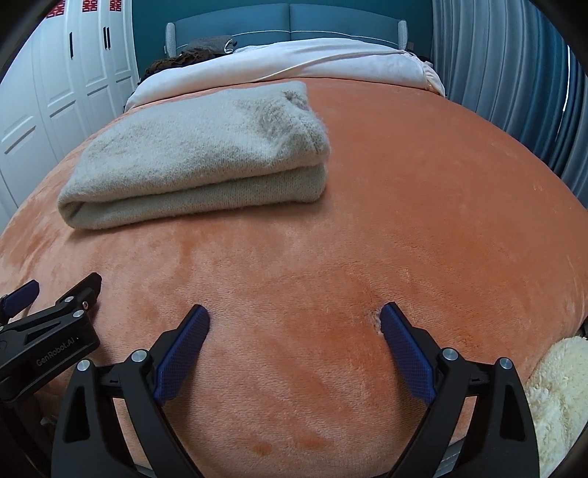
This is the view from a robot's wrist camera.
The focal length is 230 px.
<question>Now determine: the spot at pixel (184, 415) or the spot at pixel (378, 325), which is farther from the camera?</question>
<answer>The spot at pixel (378, 325).</answer>
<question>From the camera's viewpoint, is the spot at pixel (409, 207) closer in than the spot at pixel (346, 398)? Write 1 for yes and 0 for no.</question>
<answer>0</answer>
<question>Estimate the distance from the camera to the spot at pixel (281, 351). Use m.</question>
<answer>Around 0.096 metres.</answer>
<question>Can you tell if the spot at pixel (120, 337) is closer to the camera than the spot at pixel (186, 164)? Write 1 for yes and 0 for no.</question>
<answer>1</answer>
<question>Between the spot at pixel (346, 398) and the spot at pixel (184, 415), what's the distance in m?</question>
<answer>Around 0.073 metres.</answer>
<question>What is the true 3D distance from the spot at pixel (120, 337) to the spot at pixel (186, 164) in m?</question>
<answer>Around 0.114 metres.</answer>
